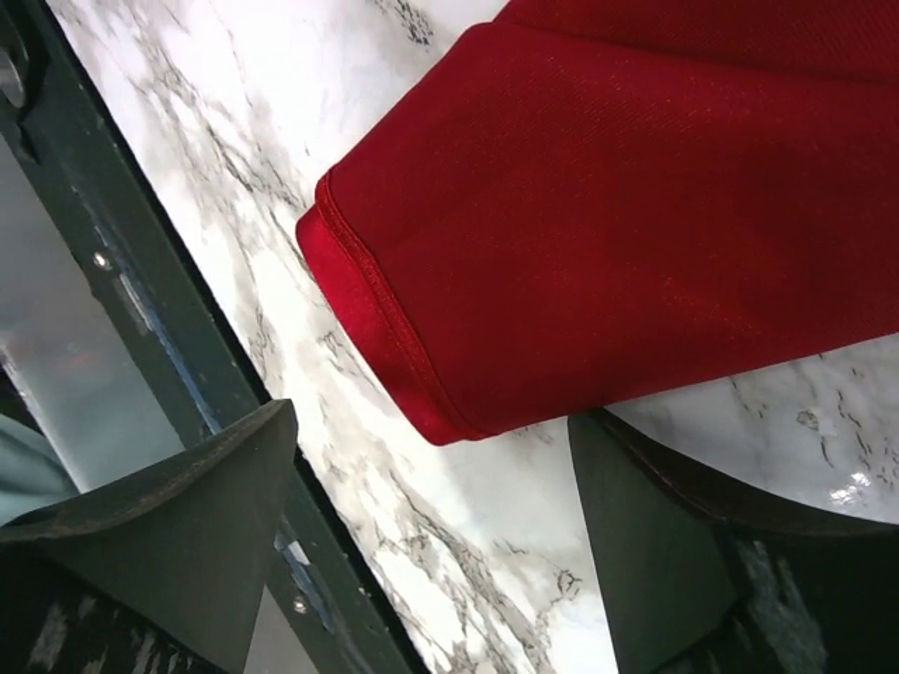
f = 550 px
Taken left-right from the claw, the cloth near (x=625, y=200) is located 3.8 cm right.
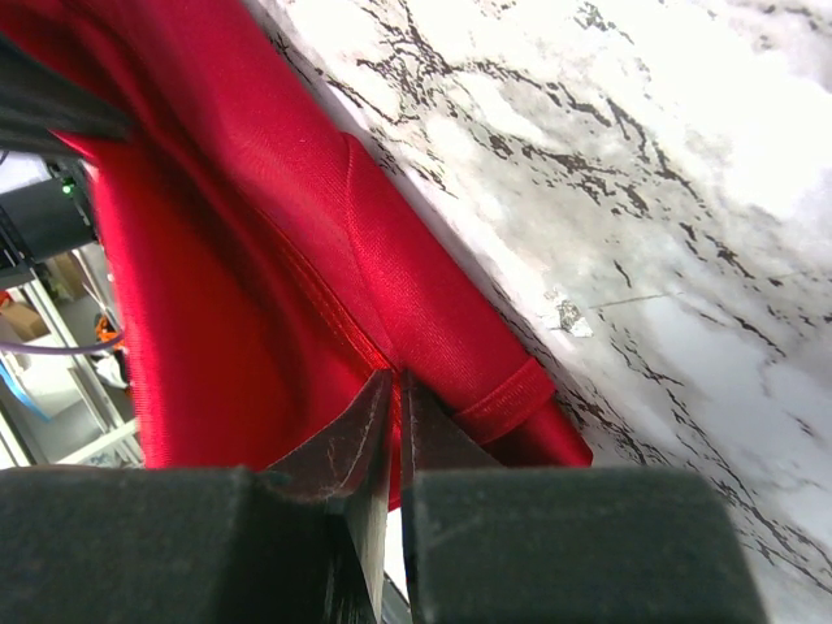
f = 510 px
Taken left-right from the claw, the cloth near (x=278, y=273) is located 3.8 cm left.
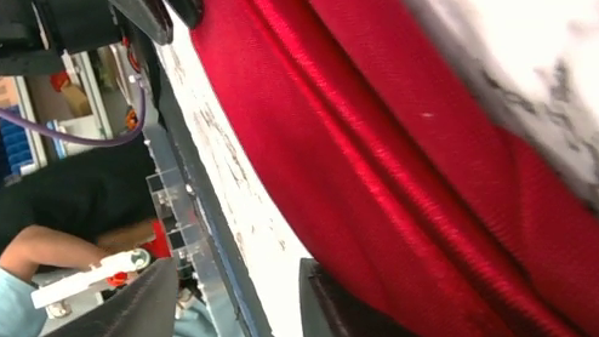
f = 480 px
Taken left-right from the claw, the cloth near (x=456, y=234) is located 3.5 cm right.
